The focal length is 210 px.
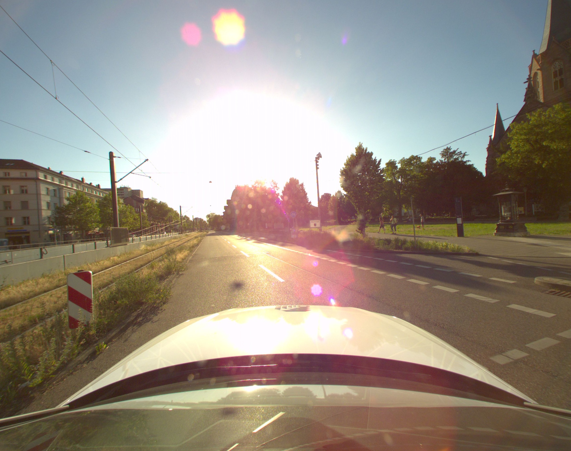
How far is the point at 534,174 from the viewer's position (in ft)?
88.5

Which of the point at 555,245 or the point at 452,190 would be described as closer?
the point at 555,245

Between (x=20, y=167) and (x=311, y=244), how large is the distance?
238 feet

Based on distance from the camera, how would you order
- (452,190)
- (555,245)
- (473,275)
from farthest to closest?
(452,190) → (555,245) → (473,275)

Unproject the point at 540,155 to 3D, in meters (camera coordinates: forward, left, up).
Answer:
(26.13, -30.73, 8.30)

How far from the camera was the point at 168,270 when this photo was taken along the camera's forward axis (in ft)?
23.7

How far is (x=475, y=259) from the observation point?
841 centimetres

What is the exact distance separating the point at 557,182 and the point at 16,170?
311ft

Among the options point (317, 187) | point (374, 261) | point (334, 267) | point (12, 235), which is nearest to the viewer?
point (334, 267)

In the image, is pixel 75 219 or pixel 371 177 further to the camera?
pixel 75 219

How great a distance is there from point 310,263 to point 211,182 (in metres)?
24.1

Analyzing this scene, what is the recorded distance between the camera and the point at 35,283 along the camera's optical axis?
266 inches

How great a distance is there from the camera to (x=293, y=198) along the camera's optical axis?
2808cm

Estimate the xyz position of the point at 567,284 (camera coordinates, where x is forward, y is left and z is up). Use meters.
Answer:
(4.52, -5.89, -1.25)

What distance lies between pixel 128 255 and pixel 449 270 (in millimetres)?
17650

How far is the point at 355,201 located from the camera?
646 inches

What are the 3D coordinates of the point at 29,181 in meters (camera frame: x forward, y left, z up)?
(47.36, 57.54, 9.28)

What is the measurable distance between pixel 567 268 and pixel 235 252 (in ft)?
45.2

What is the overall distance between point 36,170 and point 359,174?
70420mm

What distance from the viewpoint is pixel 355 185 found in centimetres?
1563

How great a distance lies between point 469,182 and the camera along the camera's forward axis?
39.3m

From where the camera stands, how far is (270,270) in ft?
25.4

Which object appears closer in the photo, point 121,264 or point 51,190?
point 121,264
